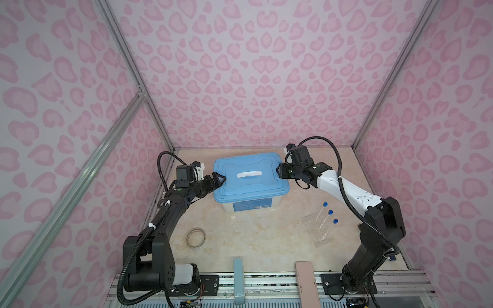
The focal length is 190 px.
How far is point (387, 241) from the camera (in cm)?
47.1
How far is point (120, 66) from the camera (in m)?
0.812
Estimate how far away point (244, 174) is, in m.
0.879
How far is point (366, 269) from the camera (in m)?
0.583
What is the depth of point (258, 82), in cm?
95.0
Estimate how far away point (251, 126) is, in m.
1.148
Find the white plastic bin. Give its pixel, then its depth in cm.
(272, 202), 91.1 cm
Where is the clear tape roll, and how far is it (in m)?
(196, 228), 0.893 m
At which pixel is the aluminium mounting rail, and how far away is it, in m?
(262, 290), 0.740 m
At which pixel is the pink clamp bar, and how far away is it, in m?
(309, 297), 0.698 m
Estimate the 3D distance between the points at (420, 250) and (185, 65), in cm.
129.9
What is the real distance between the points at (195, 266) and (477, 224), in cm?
93.3
